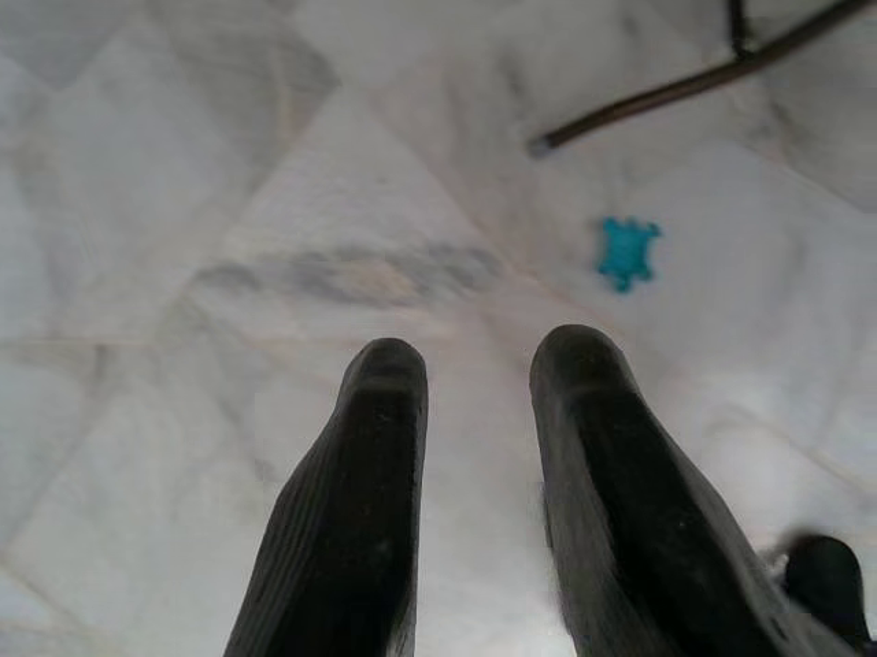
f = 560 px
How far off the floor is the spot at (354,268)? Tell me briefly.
Its height is 0.0 centimeters.
